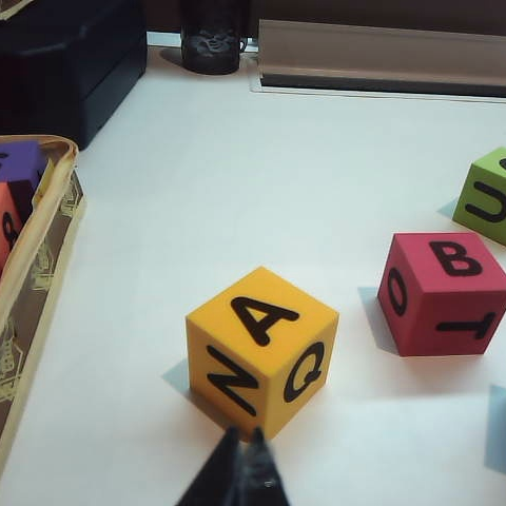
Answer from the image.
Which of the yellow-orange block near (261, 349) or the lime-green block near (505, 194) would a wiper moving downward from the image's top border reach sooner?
the lime-green block
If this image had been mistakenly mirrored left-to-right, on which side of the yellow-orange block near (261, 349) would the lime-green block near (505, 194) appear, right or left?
left
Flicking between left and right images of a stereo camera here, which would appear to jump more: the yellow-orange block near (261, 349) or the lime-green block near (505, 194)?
the yellow-orange block
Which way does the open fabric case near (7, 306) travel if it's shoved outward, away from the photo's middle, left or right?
left
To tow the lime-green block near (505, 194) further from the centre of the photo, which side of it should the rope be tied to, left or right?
right
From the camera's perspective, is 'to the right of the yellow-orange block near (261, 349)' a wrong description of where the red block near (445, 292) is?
no
